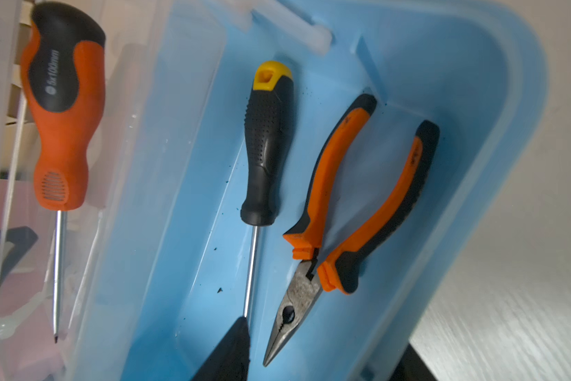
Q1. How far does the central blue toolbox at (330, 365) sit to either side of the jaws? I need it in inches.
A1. 0.6 inches to the right.

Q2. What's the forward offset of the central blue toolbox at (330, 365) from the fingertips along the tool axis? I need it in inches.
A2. 1.0 inches.

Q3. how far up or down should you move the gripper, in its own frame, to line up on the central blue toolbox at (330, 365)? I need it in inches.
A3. 2.5 inches down.

